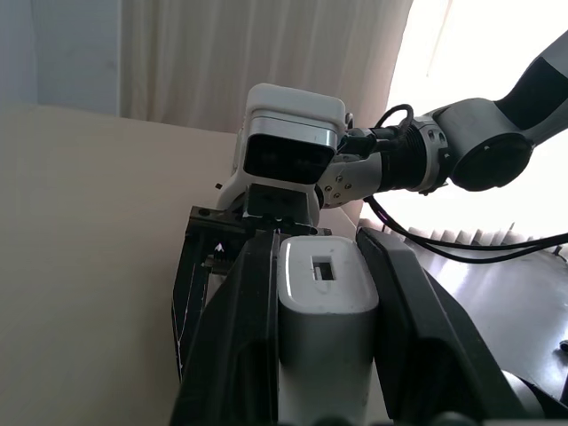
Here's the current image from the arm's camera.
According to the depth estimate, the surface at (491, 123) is 289 mm from the camera.
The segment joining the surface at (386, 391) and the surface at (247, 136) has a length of 121 mm.
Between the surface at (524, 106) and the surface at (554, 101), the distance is 19 mm.
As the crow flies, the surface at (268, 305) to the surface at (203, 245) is 113 mm.
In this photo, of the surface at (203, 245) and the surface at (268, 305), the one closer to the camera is the surface at (268, 305).
